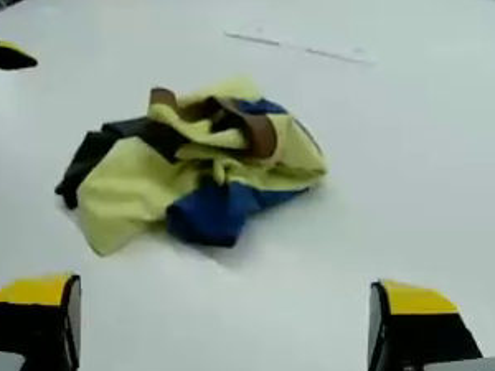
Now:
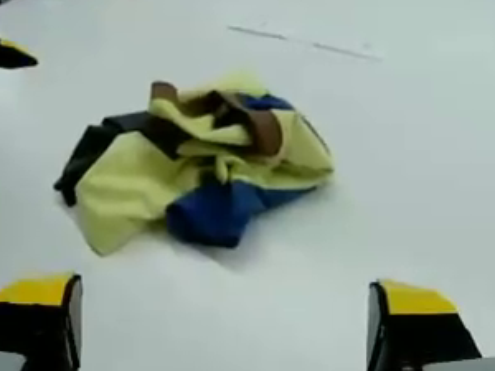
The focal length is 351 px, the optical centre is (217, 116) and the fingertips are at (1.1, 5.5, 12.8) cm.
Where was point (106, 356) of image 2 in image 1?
[107, 358]
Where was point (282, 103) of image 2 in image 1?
[277, 107]
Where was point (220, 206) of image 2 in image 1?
[217, 208]
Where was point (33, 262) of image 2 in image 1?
[32, 264]
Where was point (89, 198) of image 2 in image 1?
[90, 201]
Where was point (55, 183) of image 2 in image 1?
[56, 187]
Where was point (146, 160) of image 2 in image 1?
[145, 164]
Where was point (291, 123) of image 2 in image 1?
[285, 126]
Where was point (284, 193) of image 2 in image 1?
[279, 194]
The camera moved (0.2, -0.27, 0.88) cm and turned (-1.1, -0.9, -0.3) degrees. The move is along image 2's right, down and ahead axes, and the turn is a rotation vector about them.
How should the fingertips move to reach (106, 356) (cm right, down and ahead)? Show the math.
Same point in image 1: (107, 358)
Lens distortion: too large to triangulate
Depth: about 19.2 cm
Right of the camera: about -7.7 cm
Down from the camera: about 16.6 cm
From the fingertips = (right, down, depth) - fingertips = (-7.7, 16.6, 19.2) - (1.1, 5.5, 12.8) = (-8.8, 11.1, 6.4) cm
Would the fingertips close on that exact spot? no
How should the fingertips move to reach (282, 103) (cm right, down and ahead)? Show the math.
Same point in image 1: (277, 107)
Lens distortion: small
Corrected for the turn = (277, 107) rotated by (1.1, 0.9, 0.3) degrees = (283, 101)
Disparity in y = 101 - 103 = -2 px, too small to triangulate
Depth: about 30.6 cm
Right of the camera = (x - centre x) * depth / focal length = (282 - 217) * 30.6 / 351 = 5.7 cm
Down from the camera = (y - centre y) * depth / focal length = (103 - 116) * 30.6 / 351 = -1.1 cm
From the fingertips = (right, down, depth) - fingertips = (5.7, -1.1, 30.6) - (1.1, 5.5, 12.8) = (4.6, -6.6, 17.8) cm
Would the fingertips close on that exact spot? no
